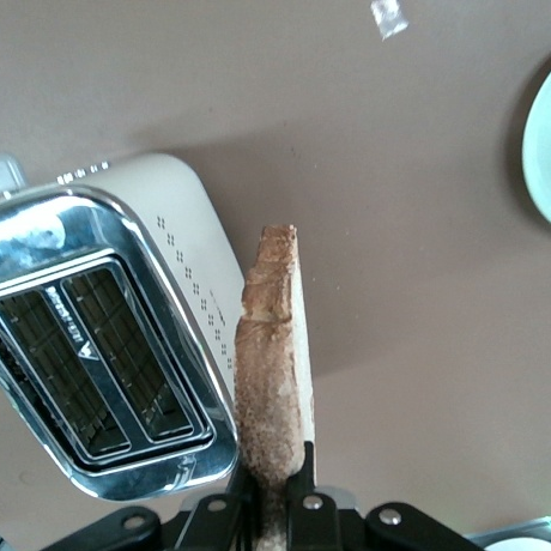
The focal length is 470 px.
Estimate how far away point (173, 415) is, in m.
0.362
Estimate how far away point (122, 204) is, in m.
0.289
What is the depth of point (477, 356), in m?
0.533
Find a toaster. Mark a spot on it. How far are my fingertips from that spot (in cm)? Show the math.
Where the fingertips would meet: pixel (277, 467), depth ≈ 16.4 cm
Toaster: pixel (91, 288), depth ≈ 32.5 cm
Forward = object depth - fingertip depth = 32.5 - 16.4 = 16.1 cm
Right of the fingertips ≈ -14.1 cm
Down from the fingertips ≈ -6.5 cm
Total distance = sqrt(forward^2 + right^2 + down^2) = sqrt(16.1^2 + (-14.1)^2 + (-6.5)^2) = 22.4 cm
